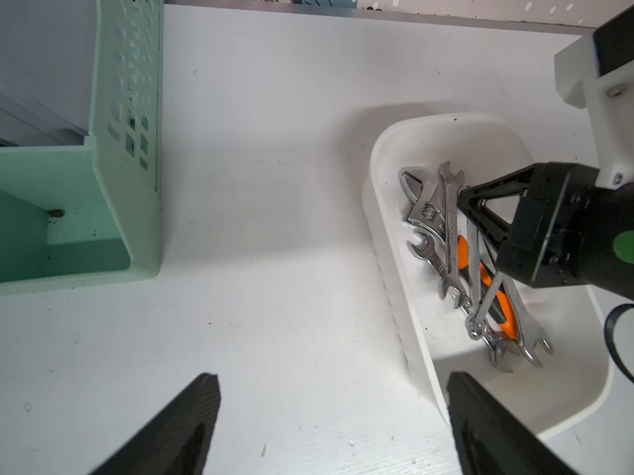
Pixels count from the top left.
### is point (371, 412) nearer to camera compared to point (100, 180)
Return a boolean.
False

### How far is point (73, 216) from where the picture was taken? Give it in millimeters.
About 238 mm.

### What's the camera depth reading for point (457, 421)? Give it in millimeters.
About 88 mm.

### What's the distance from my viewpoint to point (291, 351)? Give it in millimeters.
About 237 mm.

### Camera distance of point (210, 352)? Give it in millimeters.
About 229 mm.

